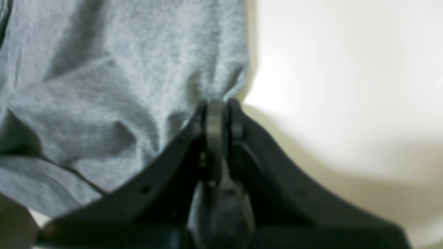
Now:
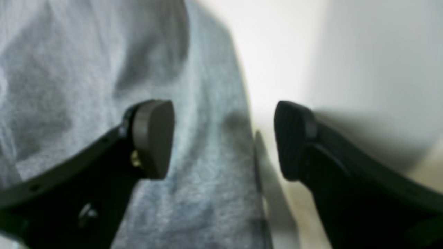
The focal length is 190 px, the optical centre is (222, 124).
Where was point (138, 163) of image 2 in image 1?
on the gripper
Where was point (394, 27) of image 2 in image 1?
out of view
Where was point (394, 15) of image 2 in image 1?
out of view
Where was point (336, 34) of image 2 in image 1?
out of view
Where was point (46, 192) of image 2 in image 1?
on the gripper
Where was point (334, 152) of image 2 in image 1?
on the gripper
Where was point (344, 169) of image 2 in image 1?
on the gripper
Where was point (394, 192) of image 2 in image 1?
on the gripper
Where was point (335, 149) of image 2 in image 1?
on the gripper
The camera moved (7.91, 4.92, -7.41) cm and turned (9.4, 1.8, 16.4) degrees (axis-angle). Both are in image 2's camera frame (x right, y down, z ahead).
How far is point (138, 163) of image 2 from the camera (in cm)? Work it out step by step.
In image 1: it moves with the camera, so can't triangulate
Depth ≈ 8.2 cm
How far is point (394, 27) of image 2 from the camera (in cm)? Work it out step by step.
In image 1: out of view, so can't triangulate
Depth ≈ 12.4 cm
